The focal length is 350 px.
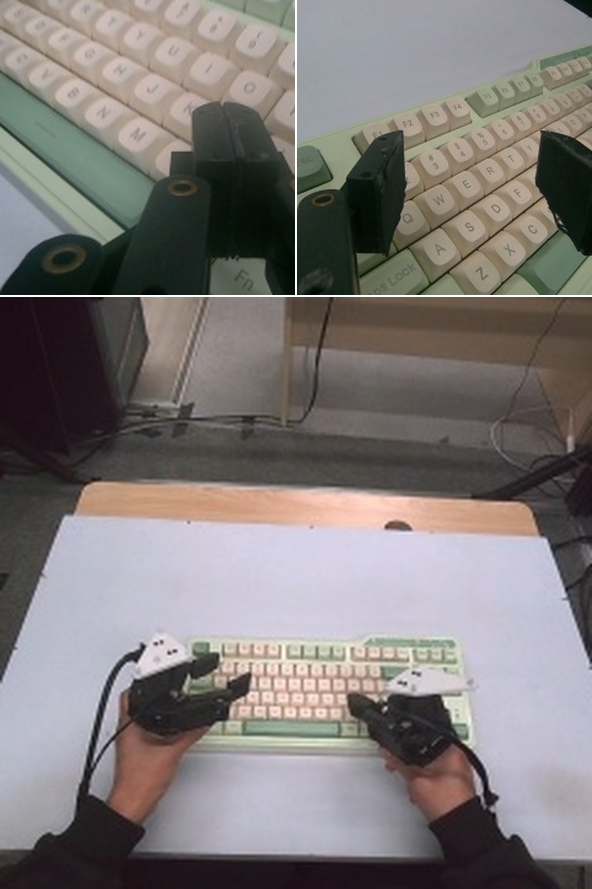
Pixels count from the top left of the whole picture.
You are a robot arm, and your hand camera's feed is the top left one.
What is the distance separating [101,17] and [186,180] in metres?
0.113

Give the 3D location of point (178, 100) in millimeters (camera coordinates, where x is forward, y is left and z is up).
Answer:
(129, -12, 17)

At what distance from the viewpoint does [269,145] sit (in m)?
0.081

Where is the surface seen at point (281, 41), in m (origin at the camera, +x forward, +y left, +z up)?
(0.125, -0.050, 0.040)

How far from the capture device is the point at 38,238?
0.500ft

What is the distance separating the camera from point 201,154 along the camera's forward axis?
0.081 meters

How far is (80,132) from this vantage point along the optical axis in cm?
13.8

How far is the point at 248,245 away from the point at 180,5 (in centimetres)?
10.8

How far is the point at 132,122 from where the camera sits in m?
0.130

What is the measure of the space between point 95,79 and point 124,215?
63 mm

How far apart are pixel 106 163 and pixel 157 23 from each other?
6.8 centimetres

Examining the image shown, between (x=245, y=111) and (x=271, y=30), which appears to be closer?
(x=245, y=111)

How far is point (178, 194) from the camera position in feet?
0.237

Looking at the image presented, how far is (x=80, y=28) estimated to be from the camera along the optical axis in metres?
0.169

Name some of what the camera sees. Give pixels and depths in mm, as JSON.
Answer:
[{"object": "green space bar", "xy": [48, 135], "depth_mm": 140}]

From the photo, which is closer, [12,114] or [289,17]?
[289,17]

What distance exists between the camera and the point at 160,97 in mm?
132

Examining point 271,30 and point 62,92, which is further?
point 62,92
